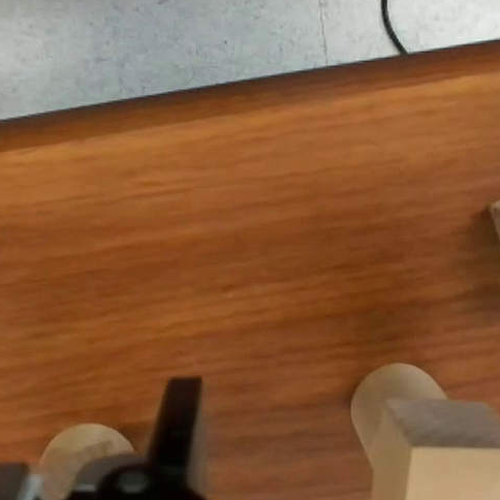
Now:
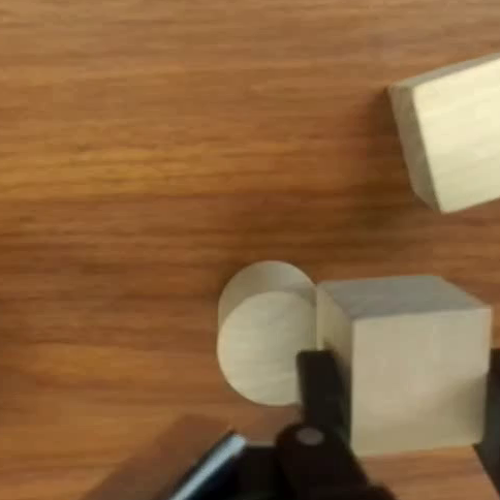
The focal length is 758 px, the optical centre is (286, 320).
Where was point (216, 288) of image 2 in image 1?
[348, 392]
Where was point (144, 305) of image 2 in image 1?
[286, 414]
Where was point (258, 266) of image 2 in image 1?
[385, 369]
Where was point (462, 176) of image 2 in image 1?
out of view
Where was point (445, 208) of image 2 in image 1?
out of view
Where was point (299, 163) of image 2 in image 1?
[415, 279]
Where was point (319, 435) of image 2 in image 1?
on the gripper
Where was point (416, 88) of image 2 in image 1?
out of view
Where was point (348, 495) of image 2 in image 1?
on the gripper
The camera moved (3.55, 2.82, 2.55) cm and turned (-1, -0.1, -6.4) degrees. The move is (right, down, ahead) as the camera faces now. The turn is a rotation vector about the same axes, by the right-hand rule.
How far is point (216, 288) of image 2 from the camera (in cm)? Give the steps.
Match in image 1: (348, 392)
Lens distortion: small
Without the rotation = (348, 392) rotated by (1, 0.1, 6.4) degrees = (342, 385)
Disparity in x = 342 − 216 = 126 px
Pixels from centre = 342 − 286 = 56 px
Depth = (focal length × move right − pixels from centre × move ahead) ÷ disparity = (758 × 3.55 − 56 × 2.55) ÷ 126 = (2690.9 − 142.8) ÷ 126 = 2548.1 ÷ 126 = 20.2 cm
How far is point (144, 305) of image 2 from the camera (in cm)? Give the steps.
Match in image 1: (286, 414)
Lens distortion: small
Without the rotation = (286, 414) rotated by (1, 0.1, 6.4) degrees = (278, 400)
Disparity in x = 278 − 144 = 134 px
Pixels from centre = 278 − 286 = -8 px
Depth = (focal length × move right − pixels from centre × move ahead) ÷ disparity = (758 × 3.55 − (-8) × 2.55) ÷ 134 = (2690.9 − (-20.4)) ÷ 134 = 2711.3 ÷ 134 = 20.2 cm
